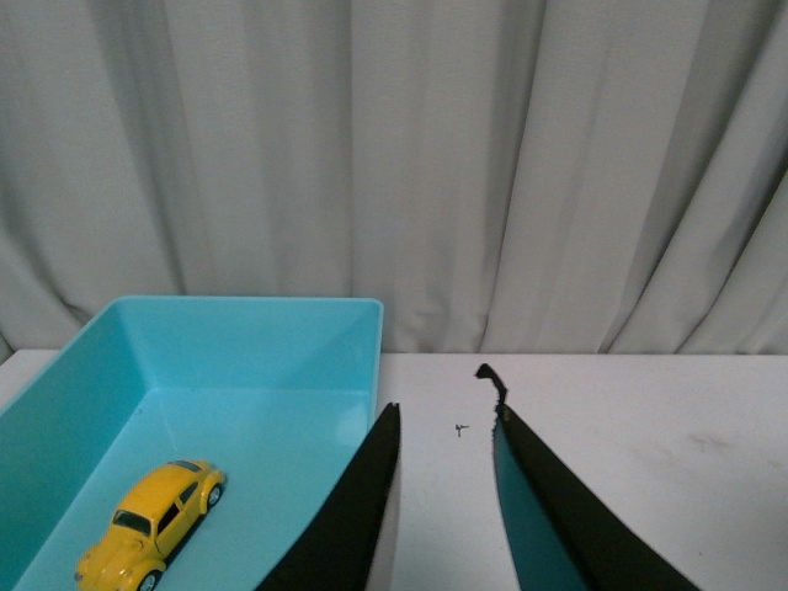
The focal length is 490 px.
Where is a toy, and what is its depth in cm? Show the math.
Pixel: (170, 499)
Edge pixels: (118, 507), (175, 549)
Size in pixels = √((175 − 118)² + (549 − 507)²) = 71 px
True size ≈ 4.6 cm
Distance from the camera = focal length × true size ÷ size in pixels = 490 × 4.6 ÷ 71 = 31.7 cm
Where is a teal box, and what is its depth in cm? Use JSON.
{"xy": [259, 387], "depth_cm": 48.1}
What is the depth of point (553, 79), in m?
0.354
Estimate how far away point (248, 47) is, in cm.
35.0
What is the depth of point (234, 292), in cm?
47.4
